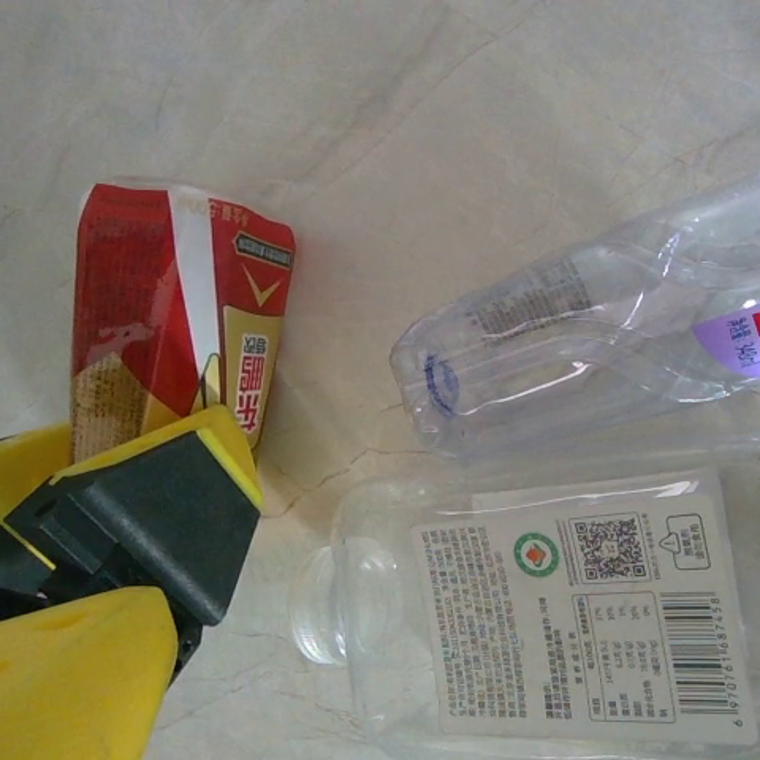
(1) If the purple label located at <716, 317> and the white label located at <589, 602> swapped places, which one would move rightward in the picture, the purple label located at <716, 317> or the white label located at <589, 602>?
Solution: the white label
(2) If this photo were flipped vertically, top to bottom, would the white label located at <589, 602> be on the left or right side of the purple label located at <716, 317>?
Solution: left
